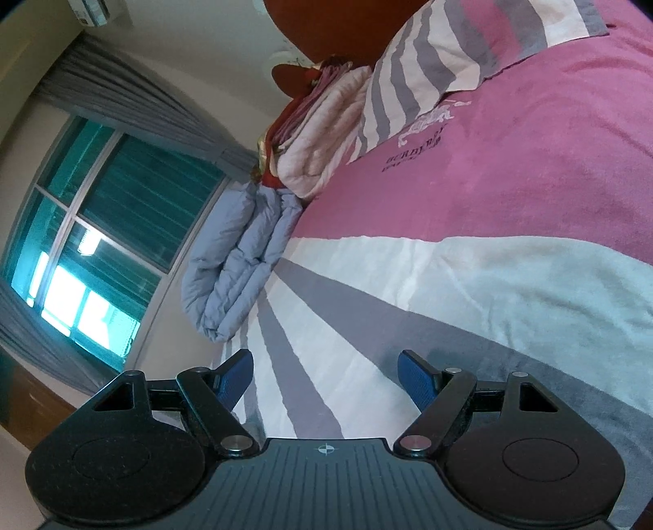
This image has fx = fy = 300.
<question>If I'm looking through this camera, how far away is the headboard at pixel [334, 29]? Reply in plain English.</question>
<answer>From the lens, the headboard at pixel [334, 29] is about 78 cm away.</answer>
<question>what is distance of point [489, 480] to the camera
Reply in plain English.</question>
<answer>The distance between the lens and point [489, 480] is 4 cm.</answer>
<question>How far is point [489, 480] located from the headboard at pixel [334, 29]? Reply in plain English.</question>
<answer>In the real scene, point [489, 480] and the headboard at pixel [334, 29] are separated by 115 cm, point to point.</answer>
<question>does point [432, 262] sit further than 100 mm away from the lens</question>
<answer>Yes.</answer>
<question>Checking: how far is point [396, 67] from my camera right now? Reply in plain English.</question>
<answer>The distance between the lens and point [396, 67] is 48 cm.</answer>
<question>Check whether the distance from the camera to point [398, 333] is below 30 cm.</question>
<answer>Yes.</answer>
